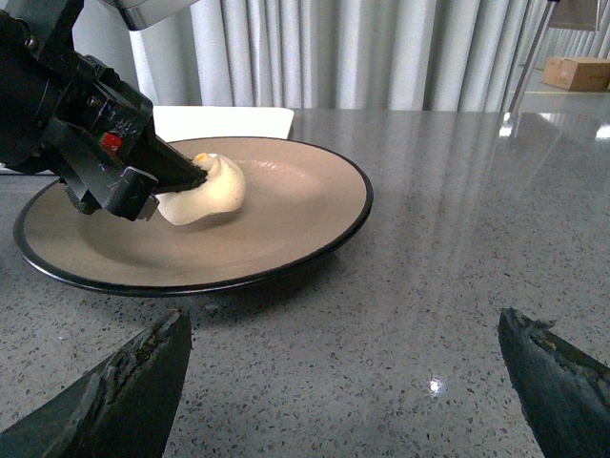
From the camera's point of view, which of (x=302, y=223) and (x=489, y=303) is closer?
(x=489, y=303)

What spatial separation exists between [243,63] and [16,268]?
0.491 meters

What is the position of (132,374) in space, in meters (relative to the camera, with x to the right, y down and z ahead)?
(-0.033, 0.027, 0.072)

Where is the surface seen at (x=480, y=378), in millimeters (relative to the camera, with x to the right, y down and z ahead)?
(86, 71, 185)

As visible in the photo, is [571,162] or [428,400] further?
[571,162]

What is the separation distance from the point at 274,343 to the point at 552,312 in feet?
0.550

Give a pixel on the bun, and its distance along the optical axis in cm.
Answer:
(214, 189), 24.3 cm

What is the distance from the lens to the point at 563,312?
227 millimetres

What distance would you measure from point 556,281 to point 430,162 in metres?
0.227

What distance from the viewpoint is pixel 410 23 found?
0.611 m

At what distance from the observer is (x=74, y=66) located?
0.588 ft

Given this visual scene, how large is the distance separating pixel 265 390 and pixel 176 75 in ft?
2.092

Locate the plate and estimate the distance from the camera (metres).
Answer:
[286,229], 0.279 metres

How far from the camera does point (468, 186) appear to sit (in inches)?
15.31

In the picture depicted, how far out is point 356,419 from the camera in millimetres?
166

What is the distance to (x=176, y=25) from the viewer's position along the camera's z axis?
634 millimetres

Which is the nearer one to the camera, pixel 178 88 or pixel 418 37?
pixel 418 37

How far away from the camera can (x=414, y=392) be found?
177 mm

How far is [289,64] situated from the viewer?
632 millimetres
